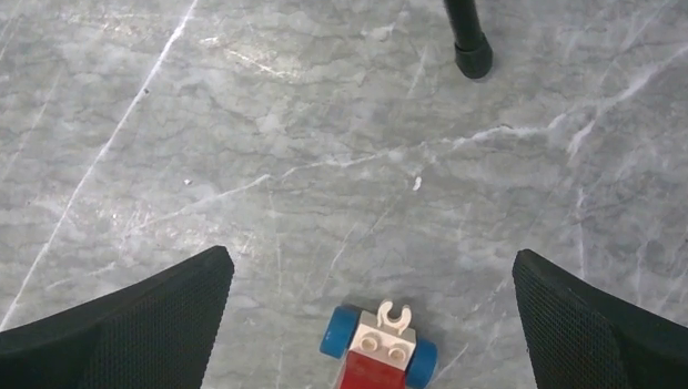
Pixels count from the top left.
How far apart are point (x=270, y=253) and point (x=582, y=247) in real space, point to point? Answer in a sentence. The estimated distance from point (x=582, y=247) to point (x=270, y=253) is 178 mm.
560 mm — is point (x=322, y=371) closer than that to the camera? Yep
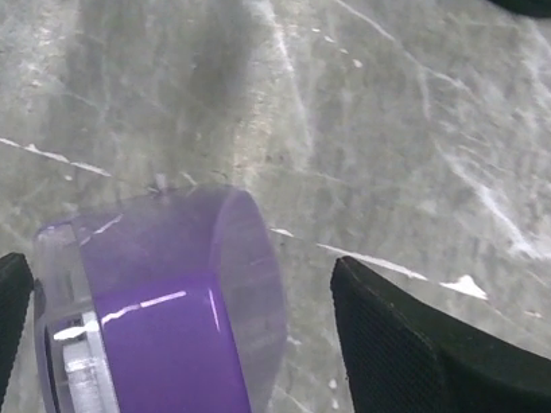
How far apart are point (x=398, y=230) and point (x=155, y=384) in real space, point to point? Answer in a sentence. The estimated distance from point (x=155, y=384) to point (x=398, y=230) is 232 mm.
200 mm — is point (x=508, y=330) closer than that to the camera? Nope
